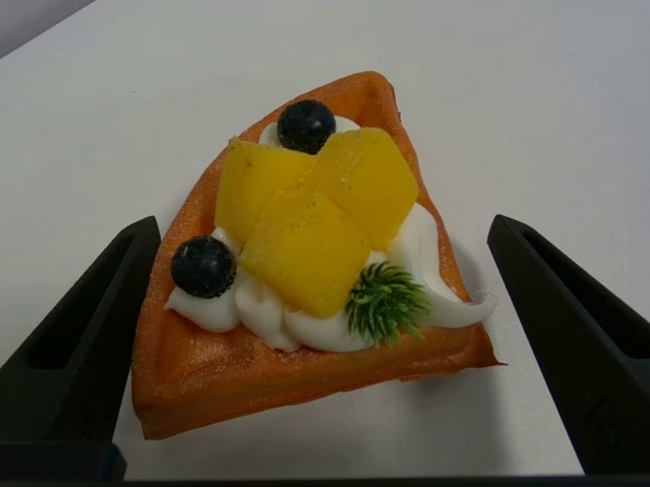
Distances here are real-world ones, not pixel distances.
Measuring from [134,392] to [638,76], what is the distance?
0.221 metres

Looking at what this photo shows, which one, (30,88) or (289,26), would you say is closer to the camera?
(30,88)

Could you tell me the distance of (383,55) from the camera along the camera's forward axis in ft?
0.613

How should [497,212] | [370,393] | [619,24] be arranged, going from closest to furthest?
[370,393] → [497,212] → [619,24]

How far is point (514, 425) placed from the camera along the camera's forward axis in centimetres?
12.6

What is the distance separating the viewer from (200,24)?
0.189 m

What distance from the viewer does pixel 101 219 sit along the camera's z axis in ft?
0.475

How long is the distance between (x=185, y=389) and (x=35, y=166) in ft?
0.376

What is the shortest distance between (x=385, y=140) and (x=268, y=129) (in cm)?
3.1

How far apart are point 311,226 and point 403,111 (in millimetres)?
108

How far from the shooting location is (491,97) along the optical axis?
0.590ft

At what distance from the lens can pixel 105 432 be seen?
0.248ft

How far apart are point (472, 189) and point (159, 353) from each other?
12.0 cm

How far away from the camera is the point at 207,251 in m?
0.089

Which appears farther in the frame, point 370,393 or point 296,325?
point 370,393

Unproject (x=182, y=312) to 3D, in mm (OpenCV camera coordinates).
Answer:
(-32, 15, 95)

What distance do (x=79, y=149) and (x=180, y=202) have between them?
46 millimetres

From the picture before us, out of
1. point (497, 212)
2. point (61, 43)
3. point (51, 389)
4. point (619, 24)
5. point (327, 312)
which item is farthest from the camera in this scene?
point (619, 24)

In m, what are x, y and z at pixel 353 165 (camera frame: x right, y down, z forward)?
(0.005, -0.015, 0.086)

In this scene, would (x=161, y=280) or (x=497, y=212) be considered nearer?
(x=161, y=280)

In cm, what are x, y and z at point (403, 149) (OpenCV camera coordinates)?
(2.0, -2.4, 11.5)

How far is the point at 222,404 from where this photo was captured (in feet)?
0.313

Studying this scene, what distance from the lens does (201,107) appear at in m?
0.168
